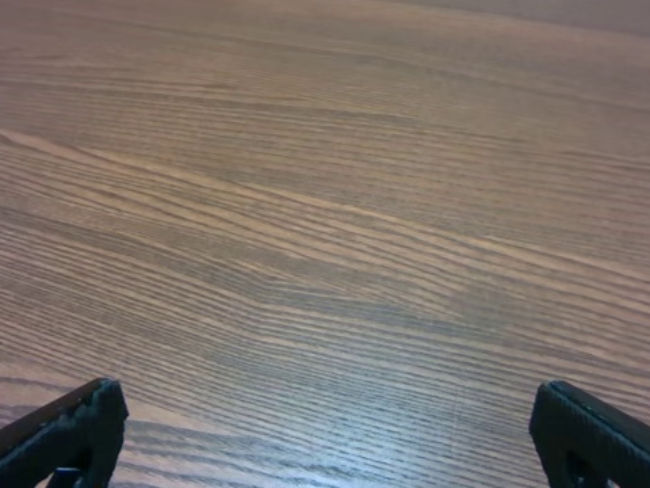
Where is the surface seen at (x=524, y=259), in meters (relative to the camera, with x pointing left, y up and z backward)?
(-0.127, -0.010, -0.278)

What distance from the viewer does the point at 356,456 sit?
0.662 feet

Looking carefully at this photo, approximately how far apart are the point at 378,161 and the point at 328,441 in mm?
209

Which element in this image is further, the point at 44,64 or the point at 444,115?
the point at 44,64

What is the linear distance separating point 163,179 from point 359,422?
8.65 inches

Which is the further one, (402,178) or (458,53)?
(458,53)

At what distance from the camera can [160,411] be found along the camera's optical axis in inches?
8.41

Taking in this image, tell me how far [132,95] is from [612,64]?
18.94 inches

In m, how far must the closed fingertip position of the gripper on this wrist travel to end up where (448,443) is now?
0.139

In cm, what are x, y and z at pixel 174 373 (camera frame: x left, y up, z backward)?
(7.8, -6.7, -22.7)

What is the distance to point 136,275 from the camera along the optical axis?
266 mm

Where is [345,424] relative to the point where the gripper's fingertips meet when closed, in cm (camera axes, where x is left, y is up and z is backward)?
(-1.0, -5.2, -11.6)

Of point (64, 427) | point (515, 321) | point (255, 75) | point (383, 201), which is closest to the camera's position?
point (64, 427)

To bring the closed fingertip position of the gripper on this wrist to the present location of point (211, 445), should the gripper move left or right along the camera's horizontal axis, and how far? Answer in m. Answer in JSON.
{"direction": "left", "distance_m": 0.053}

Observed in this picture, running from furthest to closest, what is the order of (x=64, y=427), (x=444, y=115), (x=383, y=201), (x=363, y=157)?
(x=444, y=115)
(x=363, y=157)
(x=383, y=201)
(x=64, y=427)

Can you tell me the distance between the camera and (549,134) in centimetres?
36.7

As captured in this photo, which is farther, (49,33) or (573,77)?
(49,33)

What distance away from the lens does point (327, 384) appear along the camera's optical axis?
224mm

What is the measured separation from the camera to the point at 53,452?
2.84 inches

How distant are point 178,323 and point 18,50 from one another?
1.283 ft

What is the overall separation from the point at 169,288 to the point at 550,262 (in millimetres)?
236

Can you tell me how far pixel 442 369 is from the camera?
23.0 cm

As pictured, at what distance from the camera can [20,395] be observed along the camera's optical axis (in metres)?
0.218

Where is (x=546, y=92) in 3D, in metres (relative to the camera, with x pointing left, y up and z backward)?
(-0.210, 0.143, -0.411)

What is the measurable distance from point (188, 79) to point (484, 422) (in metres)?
0.378

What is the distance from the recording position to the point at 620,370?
0.755ft

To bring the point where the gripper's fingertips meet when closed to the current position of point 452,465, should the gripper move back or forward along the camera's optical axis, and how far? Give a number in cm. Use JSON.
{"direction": "forward", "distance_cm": 10.5}
